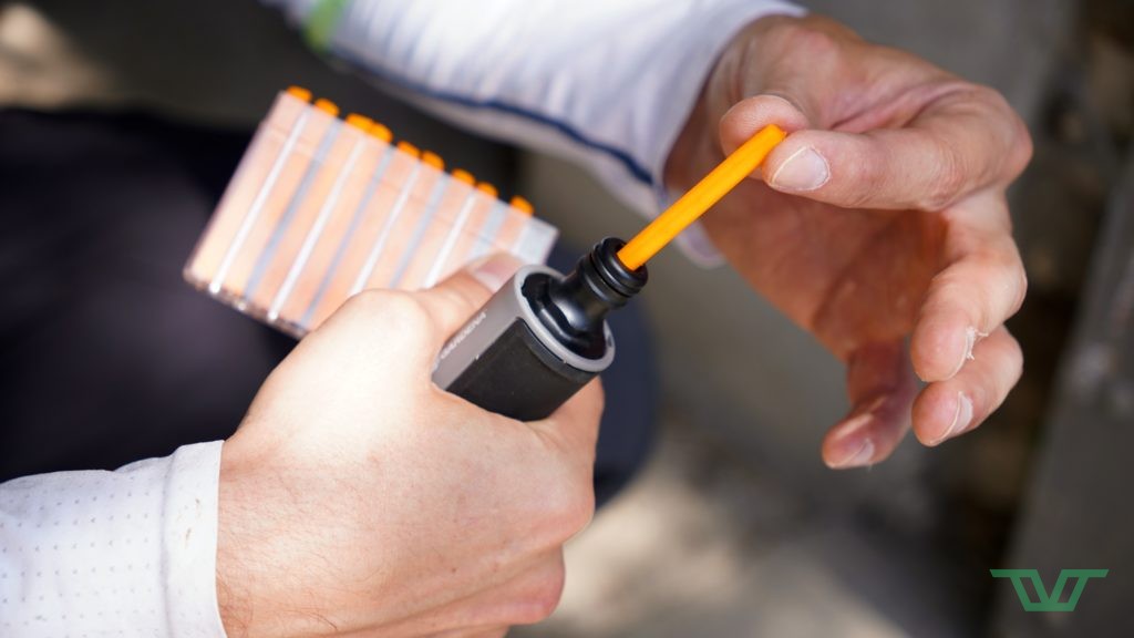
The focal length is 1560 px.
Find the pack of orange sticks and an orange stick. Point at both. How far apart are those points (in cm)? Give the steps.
Pack of orange sticks: pixel (344, 217), depth ≈ 45.5 cm
Orange stick: pixel (701, 197), depth ≈ 36.3 cm
Offset across the image ≈ 9.6 cm
Depth offset = 45.5 - 36.3 = 9.2 cm
Straight-line distance = √(offset across the image² + depth offset²) = √(9.6² + 9.2²) = 13.3 cm
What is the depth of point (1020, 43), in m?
0.590
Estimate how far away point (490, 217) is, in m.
0.455
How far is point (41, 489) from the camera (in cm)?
36.8
